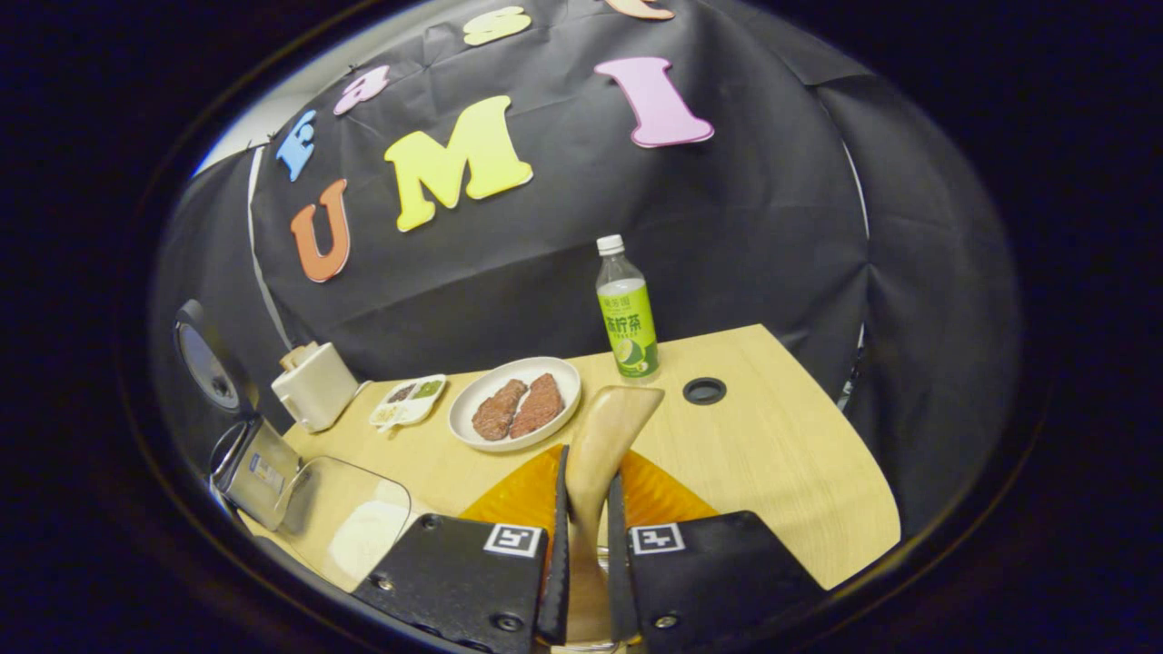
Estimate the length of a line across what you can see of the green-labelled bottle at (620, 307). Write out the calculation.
Real span ≈ 6.0 cm
Opposite edges: (602, 311), (650, 301)
Span in the image = √((650 - 602)² + (311 - 301)²) = 49 px
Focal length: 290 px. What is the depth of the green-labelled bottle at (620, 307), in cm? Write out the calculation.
Distance = focal length · real span / span in the image = 290 · 6.0 / 49 = 35.5 cm
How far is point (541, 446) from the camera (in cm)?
32.2
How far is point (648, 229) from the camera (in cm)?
51.7
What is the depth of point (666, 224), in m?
0.509
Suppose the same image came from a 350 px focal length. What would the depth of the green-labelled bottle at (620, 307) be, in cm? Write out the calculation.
Distance = focal length · real span / span in the image = 350 · 6.0 / 49 = 42.9 cm
